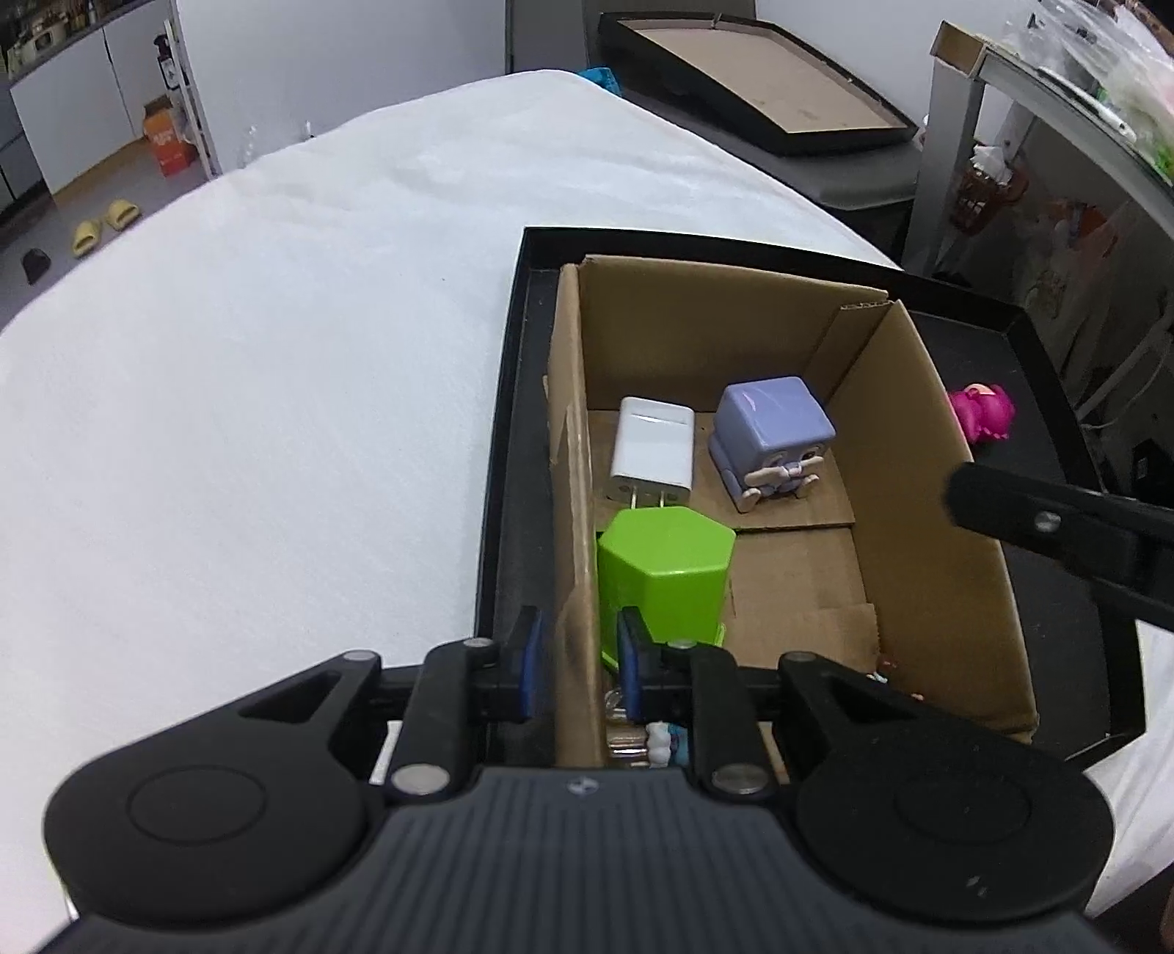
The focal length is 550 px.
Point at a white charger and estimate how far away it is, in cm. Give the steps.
Location: (652, 456)
Edge pixels: (614, 448), (692, 460)
Apparent size = √((692 − 614)² + (460 − 448)²) = 79 px
Real size ≈ 3.4 cm
Distance = focal length × real size ÷ apparent size = 550 × 3.4 ÷ 79 = 23.7 cm
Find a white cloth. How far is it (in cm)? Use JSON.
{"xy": [257, 381], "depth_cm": 28.3}
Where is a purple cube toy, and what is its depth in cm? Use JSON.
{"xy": [772, 440], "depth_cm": 21.5}
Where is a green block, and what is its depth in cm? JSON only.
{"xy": [664, 569], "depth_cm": 17.0}
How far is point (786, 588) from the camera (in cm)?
23.4
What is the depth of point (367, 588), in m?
0.228
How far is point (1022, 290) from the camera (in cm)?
51.0
